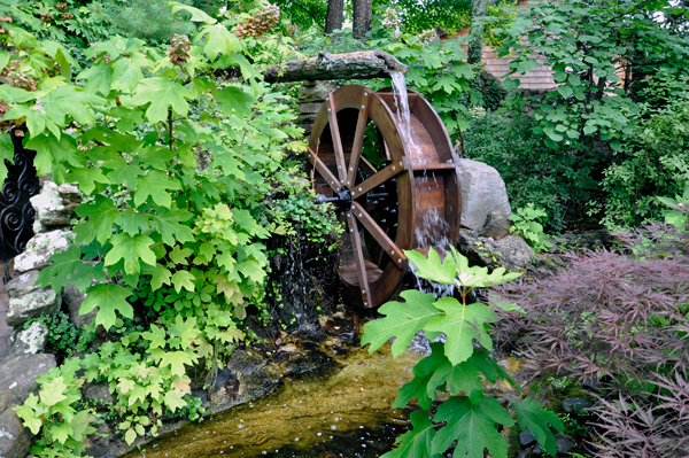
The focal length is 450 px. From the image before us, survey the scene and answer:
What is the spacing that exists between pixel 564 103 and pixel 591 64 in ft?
1.78

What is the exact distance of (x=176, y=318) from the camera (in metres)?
2.90

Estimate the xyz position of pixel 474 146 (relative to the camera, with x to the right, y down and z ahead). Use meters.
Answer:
(1.94, -1.23, 6.65)

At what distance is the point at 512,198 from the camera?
595 cm

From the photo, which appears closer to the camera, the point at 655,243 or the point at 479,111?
the point at 655,243

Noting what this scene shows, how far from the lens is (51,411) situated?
2.34 meters

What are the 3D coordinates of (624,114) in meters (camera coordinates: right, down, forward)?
(3.37, -1.38, 5.37)

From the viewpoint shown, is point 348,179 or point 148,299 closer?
point 148,299

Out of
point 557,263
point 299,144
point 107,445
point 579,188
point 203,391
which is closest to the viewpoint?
point 107,445

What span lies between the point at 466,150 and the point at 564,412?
16.2 feet

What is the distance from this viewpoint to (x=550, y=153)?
6012 mm

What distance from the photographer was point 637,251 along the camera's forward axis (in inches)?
73.0

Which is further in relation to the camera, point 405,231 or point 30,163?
point 30,163

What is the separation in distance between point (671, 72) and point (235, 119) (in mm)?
5331

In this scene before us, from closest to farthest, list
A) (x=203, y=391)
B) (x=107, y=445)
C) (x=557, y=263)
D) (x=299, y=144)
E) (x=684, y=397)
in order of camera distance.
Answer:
(x=684, y=397), (x=107, y=445), (x=203, y=391), (x=299, y=144), (x=557, y=263)

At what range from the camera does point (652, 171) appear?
16.2 feet

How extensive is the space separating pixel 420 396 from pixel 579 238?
4398 millimetres

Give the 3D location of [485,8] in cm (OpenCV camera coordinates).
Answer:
(237, -372, 753)

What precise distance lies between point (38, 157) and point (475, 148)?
5570 mm

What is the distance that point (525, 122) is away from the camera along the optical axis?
5969mm

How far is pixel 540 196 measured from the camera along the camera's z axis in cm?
572

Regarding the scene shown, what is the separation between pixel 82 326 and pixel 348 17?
12635 mm

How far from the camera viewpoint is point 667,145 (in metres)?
4.93
